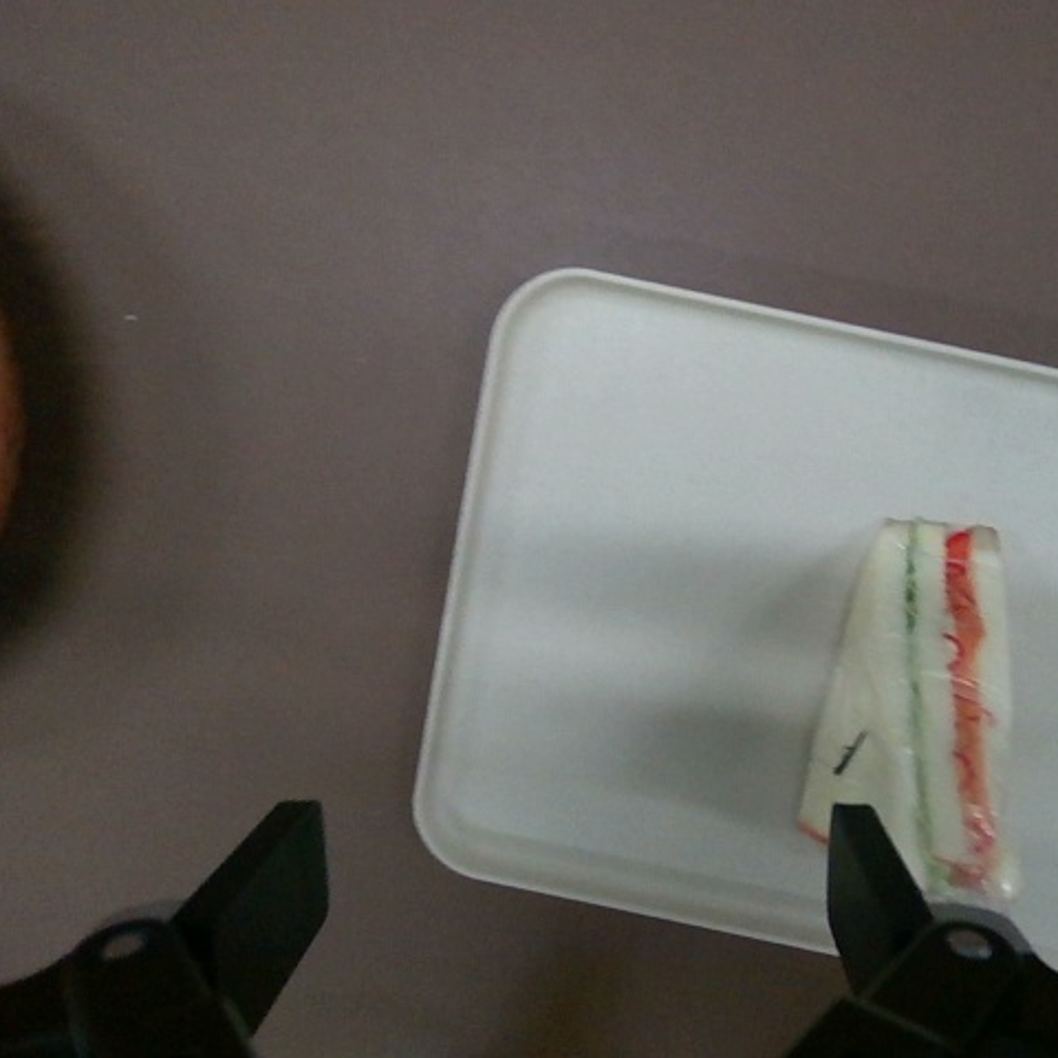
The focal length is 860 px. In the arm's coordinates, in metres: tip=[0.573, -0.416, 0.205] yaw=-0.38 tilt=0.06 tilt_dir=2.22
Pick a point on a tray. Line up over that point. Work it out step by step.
Tray: at (662, 596)
Spot straight below the gripper: (639, 600)
Error right in the picture ~ 0.010 m
Error up in the picture ~ 0.002 m
Picture right, in the arm's axes = (cos(yaw), sin(yaw)) = (cos(-0.38), sin(-0.38)) = (0.929, -0.371)
Picture up, in the arm's axes = (-sin(yaw), cos(yaw)) = (0.371, 0.929)
Move = error right * picture right + error up * picture up = 0.010 * (0.929, -0.371) + 0.002 * (0.371, 0.929) = (0.010, -0.002) m
New position = tip + move = (0.573, -0.416) + (0.010, -0.002) = (0.583, -0.418) m
Length of the move = sqrt(0.010**2 + (-0.002)**2) = 0.010 m
Lined up before the move (within 0.02 m)? 0.010 < 0.02, so yes
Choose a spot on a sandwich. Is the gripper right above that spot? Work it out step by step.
Sandwich: at (926, 682)
Spot straight below the gripper: (639, 600)
Error right in the picture ~ 0.102 m
Error up in the picture ~ -0.015 m
Picture right, in the arm's axes = (cos(yaw), sin(yaw)) = (cos(-0.38), sin(-0.38)) = (0.929, -0.371)
Picture up, in the arm's axes = (-sin(yaw), cos(yaw)) = (0.371, 0.929)
Move = error right * picture right + error up * picture up = 0.102 * (0.929, -0.371) + (-0.015) * (0.371, 0.929) = (0.089, -0.052) m
New position = tip + move = (0.573, -0.416) + (0.089, -0.052) = (0.662, -0.468) m
Length of the move = sqrt(0.089**2 + (-0.052)**2) = 0.103 m
Lined up (within 0.02 m)? 0.103 >= 0.02, so no
